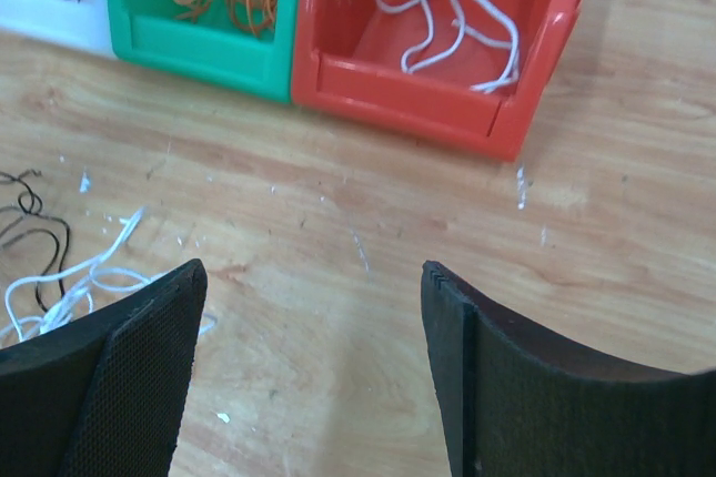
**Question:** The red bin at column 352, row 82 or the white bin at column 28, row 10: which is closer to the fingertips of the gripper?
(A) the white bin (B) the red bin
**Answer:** (B)

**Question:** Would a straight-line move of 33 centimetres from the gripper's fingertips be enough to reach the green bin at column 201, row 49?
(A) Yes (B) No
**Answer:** (A)

